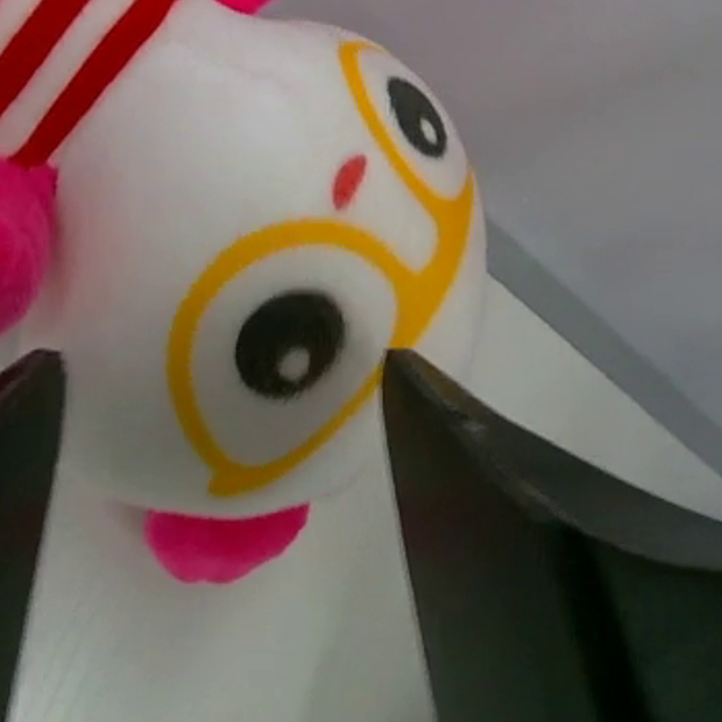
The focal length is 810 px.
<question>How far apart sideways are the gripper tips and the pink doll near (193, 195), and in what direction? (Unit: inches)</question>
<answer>left by 0.2 inches</answer>
